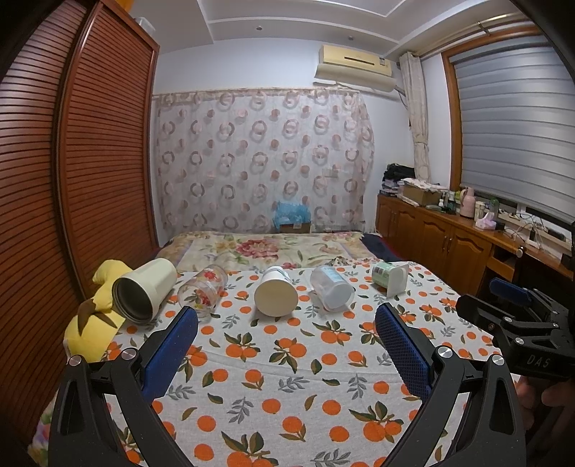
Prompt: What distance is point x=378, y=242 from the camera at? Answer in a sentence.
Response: In this image, the depth of point x=378, y=242 is roughly 146.4 centimeters.

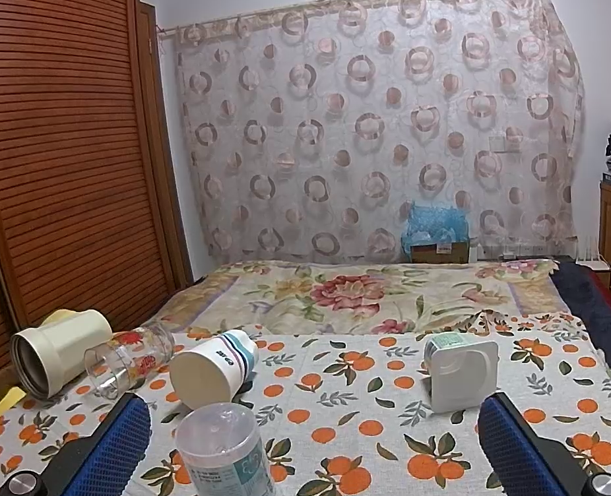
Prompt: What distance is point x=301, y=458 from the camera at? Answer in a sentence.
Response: In this image, the depth of point x=301, y=458 is roughly 29.8 centimeters.

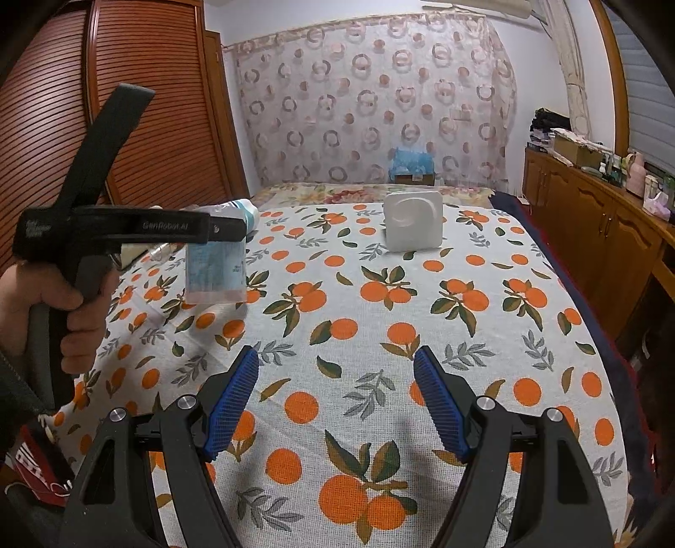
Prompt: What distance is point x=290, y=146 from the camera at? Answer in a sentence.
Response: In this image, the depth of point x=290, y=146 is roughly 201.7 centimeters.

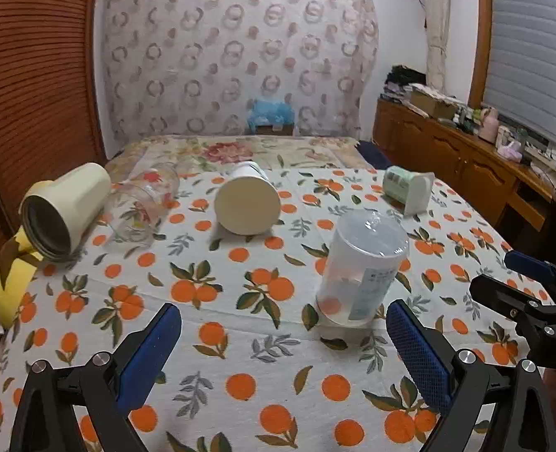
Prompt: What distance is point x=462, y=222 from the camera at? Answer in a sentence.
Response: In this image, the depth of point x=462, y=222 is roughly 33.7 centimeters.

